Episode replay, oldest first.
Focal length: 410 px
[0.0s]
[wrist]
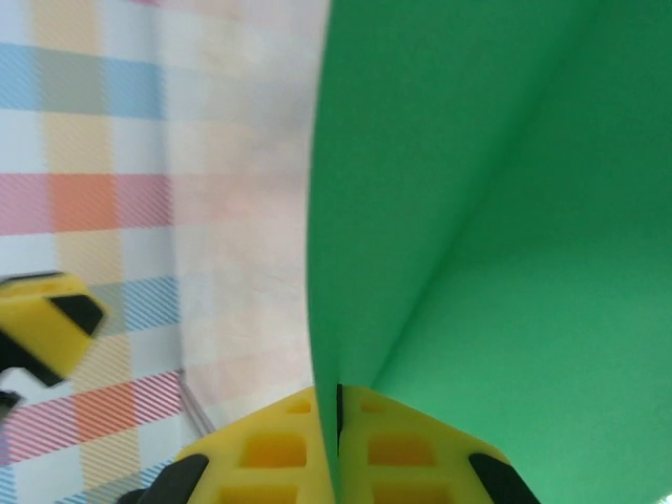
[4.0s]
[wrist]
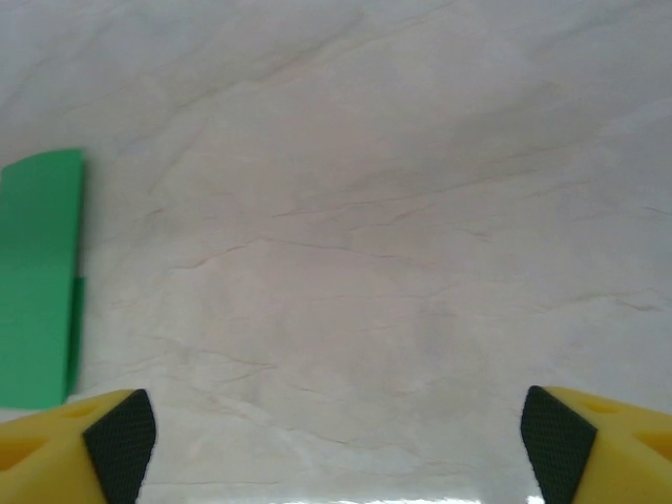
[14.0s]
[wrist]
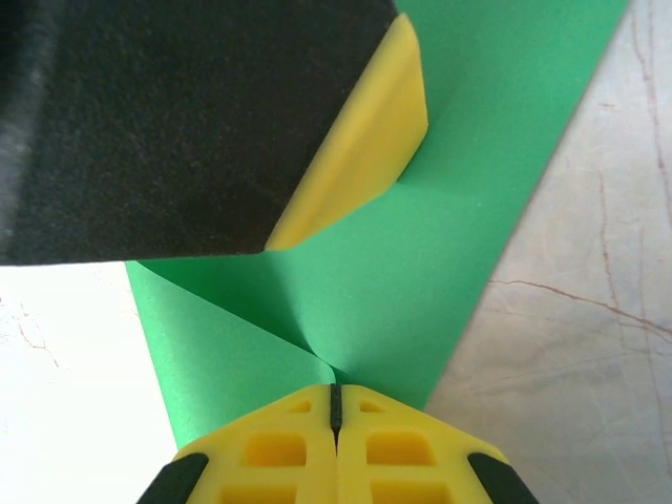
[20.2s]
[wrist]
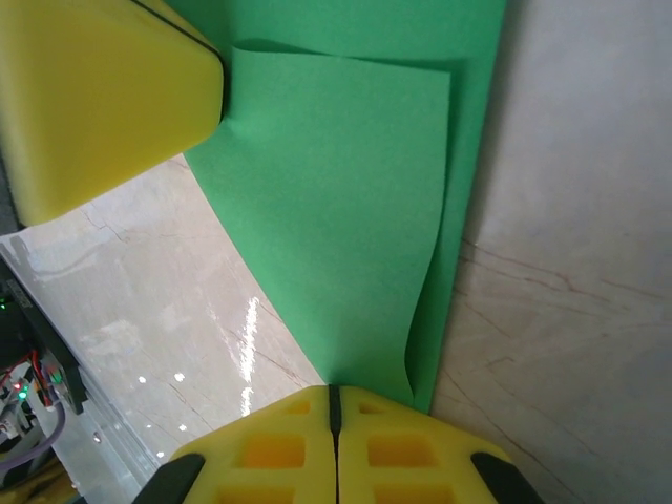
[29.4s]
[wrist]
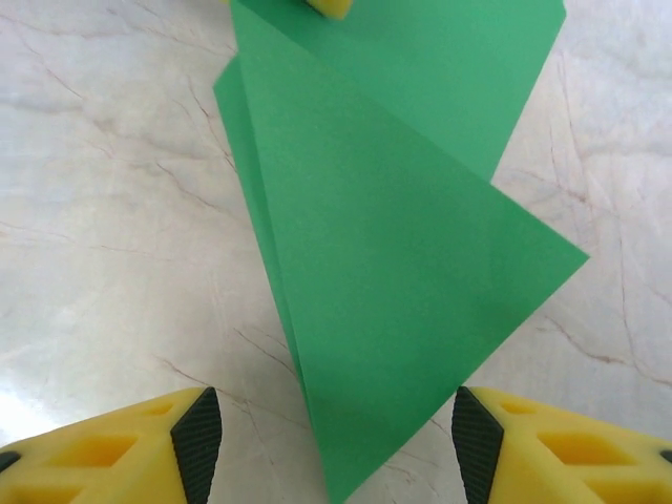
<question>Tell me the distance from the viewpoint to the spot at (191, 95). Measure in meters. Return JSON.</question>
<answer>{"result_m": 0.134}</answer>
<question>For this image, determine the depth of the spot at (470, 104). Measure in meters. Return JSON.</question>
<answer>{"result_m": 0.144}</answer>
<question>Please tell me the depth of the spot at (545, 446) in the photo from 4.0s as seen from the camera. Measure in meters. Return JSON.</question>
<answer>{"result_m": 0.084}</answer>
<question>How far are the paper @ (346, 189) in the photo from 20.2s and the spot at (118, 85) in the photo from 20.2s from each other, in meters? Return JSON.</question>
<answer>{"result_m": 0.038}</answer>
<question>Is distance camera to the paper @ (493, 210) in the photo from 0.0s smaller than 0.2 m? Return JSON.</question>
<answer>{"result": true}</answer>
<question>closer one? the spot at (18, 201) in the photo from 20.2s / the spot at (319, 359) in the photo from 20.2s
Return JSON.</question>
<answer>{"result": "spot at (18, 201) in the photo from 20.2s"}</answer>
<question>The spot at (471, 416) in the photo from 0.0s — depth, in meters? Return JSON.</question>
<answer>{"result_m": 0.166}</answer>
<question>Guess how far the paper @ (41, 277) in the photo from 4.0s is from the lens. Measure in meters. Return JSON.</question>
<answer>{"result_m": 0.315}</answer>
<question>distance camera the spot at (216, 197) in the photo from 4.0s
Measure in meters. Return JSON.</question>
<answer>{"result_m": 0.292}</answer>
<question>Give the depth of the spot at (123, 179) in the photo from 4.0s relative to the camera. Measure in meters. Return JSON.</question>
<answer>{"result_m": 0.313}</answer>
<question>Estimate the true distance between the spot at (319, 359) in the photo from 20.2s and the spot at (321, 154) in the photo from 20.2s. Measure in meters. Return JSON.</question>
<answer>{"result_m": 0.046}</answer>
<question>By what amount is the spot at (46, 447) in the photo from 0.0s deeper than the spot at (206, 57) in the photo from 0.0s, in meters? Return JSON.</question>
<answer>{"result_m": 0.212}</answer>
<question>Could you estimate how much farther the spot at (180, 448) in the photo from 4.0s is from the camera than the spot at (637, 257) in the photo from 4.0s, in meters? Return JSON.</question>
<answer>{"result_m": 0.042}</answer>
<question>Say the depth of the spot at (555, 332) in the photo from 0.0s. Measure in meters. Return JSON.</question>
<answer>{"result_m": 0.142}</answer>
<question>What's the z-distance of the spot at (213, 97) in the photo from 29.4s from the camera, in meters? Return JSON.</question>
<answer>{"result_m": 0.135}</answer>
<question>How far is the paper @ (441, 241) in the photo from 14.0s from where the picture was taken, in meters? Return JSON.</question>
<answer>{"result_m": 0.085}</answer>
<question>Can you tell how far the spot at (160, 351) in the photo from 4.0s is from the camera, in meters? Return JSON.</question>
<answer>{"result_m": 0.283}</answer>
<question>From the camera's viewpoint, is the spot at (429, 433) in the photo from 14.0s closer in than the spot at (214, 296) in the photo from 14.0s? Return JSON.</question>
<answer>{"result": true}</answer>
